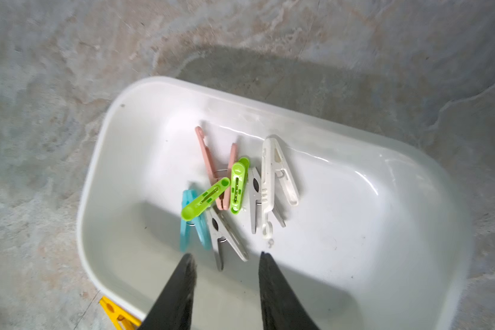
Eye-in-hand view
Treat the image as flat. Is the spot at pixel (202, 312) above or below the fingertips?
Below.

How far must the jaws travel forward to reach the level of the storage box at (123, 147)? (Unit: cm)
10.2 cm.

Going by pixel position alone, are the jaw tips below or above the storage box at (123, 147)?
Below.

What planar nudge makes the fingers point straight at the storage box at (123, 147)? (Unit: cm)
Left 9.1 cm / up 0.8 cm.

